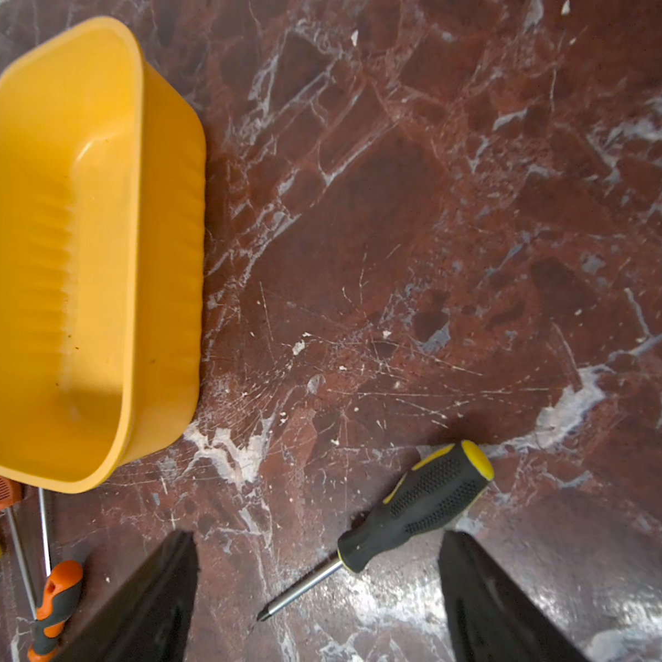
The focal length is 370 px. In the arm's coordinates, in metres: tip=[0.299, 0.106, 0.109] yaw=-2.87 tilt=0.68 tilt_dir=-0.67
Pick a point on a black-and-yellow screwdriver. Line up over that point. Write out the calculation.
Black-and-yellow screwdriver: pixel (418, 506)
Where the gripper would land: (406, 455)
Error right in the image ≈ 0.011 m
Error up in the image ≈ -0.014 m
Image right, in the arm's axes = (cos(yaw), sin(yaw)) = (cos(-2.87), sin(-2.87)) = (-0.963, -0.268)
Image up, in the arm's axes = (-sin(yaw), cos(yaw)) = (0.268, -0.963)
Move = error right × image right + error up × image up = 0.011 × (-0.963, -0.268) + (-0.014) × (0.268, -0.963) = (-0.014, 0.011) m
Target = tip + move = (0.299, 0.106) + (-0.014, 0.011) = (0.285, 0.117) m
Length of the move = √((-0.014)² + 0.011²) = 0.018 m
Lined up before the move (within 0.02 m)? 0.018 < 0.02, so yes
